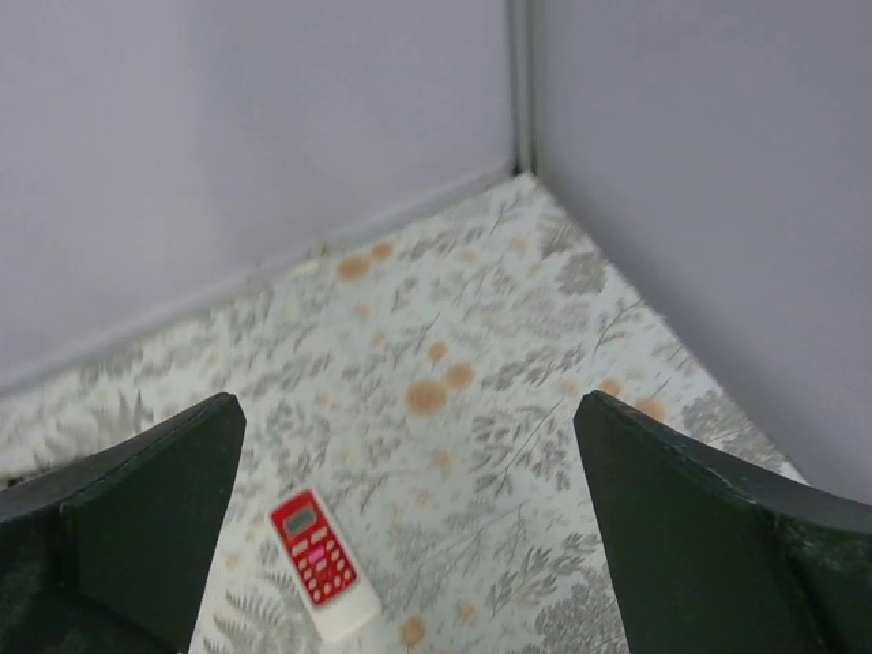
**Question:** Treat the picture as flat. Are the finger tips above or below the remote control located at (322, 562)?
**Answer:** above

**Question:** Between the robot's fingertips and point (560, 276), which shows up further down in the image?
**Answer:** the robot's fingertips

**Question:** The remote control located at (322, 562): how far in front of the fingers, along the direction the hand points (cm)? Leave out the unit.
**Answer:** 8.7

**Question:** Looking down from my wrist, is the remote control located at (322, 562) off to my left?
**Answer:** yes

